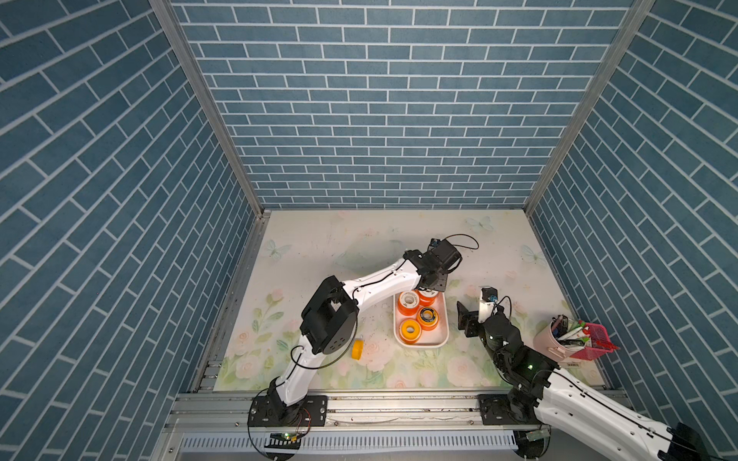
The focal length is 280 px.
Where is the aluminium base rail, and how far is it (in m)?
(487, 408), 0.750 m
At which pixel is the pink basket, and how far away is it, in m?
(597, 351), 0.794 m
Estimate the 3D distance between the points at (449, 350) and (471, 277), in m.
0.283
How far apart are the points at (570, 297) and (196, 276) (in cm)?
125.1
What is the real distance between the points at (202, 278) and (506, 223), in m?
1.155
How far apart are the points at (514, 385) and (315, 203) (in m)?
0.984
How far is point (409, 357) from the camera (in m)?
0.846
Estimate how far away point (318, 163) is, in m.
1.091
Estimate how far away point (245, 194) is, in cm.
117.4
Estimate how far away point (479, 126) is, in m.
0.980
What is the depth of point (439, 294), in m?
0.924
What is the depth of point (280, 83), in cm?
86.5
